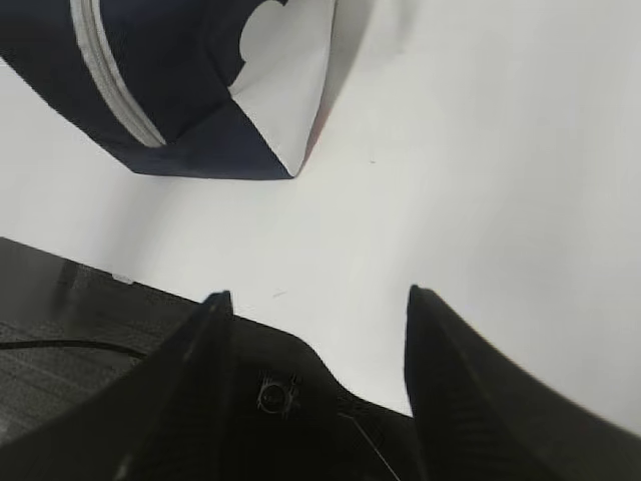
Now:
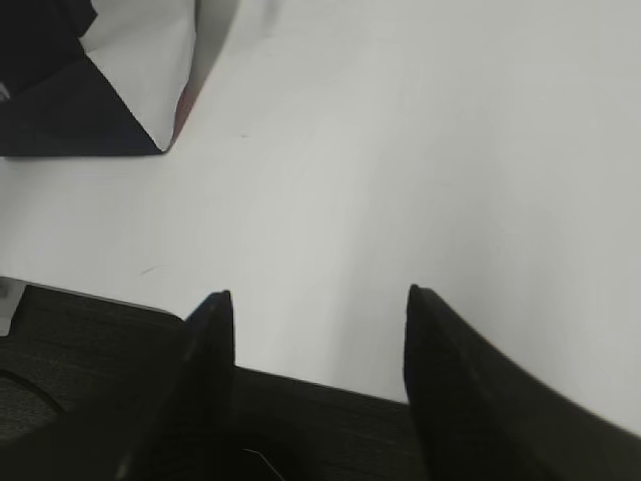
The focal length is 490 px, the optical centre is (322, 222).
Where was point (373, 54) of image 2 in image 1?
[516, 74]
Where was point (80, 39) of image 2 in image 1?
[229, 88]
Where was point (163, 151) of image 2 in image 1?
[294, 176]
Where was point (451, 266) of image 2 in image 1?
[590, 325]
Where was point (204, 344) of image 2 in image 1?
on the gripper
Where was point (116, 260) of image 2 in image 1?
[251, 283]
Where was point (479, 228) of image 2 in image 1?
[626, 286]
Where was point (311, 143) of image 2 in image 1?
[442, 175]
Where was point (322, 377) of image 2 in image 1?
hidden
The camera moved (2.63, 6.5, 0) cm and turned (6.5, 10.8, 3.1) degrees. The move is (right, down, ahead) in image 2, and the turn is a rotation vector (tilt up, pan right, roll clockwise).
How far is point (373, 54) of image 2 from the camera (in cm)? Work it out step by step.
Same point in image 1: (516, 74)
Lens distortion: small
Corrected for the turn = (516, 74) rotated by (-6.5, -10.8, -3.1) degrees = (406, 132)
Disparity in y = 132 - 54 = 78 px
Pixels from centre = 132 - 222 = -90 px
Depth = (focal length × move down - pixels from centre × move ahead) / disparity = (490 × 6.5 - (-90) × 0) / 78 = (3185 - 0) / 78 = 3185 / 78 = 40.8 cm
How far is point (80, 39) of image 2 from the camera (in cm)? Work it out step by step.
Same point in image 1: (229, 88)
Lens distortion: small
Corrected for the turn = (229, 88) rotated by (-6.5, -10.8, -3.1) degrees = (126, 148)
Disparity in y = 148 - 39 = 109 px
Pixels from centre = 148 - 222 = -74 px
Depth = (focal length × move down - pixels from centre × move ahead) / disparity = (490 × 6.5 - (-74) × 0) / 109 = (3185 - 0) / 109 = 3185 / 109 = 29.2 cm
